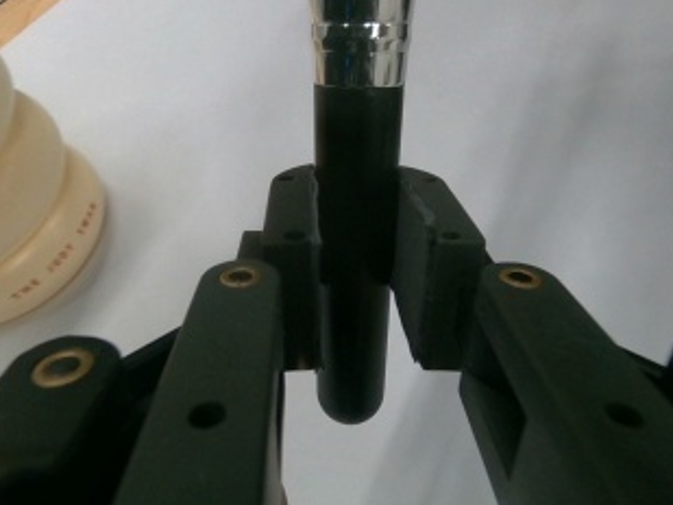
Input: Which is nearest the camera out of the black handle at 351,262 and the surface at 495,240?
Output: black handle at 351,262
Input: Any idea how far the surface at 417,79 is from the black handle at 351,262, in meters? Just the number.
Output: 0.195
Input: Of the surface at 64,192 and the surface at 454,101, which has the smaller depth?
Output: surface at 64,192
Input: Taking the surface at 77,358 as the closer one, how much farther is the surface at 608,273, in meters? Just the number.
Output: 0.129
